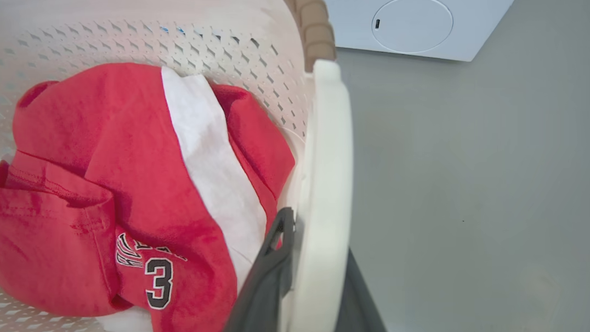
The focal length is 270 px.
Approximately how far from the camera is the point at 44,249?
0.563 feet

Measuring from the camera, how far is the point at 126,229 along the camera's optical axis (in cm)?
17.8

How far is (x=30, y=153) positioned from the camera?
184 millimetres

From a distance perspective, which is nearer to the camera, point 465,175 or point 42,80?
point 42,80

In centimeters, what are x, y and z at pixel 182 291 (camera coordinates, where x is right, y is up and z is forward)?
(-6.9, -7.8, 16.6)

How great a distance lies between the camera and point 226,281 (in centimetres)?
17.3

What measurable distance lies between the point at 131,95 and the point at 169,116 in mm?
34

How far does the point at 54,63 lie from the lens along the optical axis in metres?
0.197

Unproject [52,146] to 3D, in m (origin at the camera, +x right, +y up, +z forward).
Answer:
(-0.170, 0.014, 0.186)

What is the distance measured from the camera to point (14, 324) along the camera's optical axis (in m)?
0.165

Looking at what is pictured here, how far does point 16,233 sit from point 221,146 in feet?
0.494

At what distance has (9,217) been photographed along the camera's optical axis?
0.573 feet

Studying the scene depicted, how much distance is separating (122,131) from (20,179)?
0.082m

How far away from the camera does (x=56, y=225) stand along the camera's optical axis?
170mm

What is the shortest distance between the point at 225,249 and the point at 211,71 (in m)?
0.122

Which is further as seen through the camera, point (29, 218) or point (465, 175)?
point (465, 175)

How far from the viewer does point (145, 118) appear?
17.9 centimetres

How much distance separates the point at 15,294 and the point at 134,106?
0.150m

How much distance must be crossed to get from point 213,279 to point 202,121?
102mm

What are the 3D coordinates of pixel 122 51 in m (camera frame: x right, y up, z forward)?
(-0.121, 0.081, 0.188)
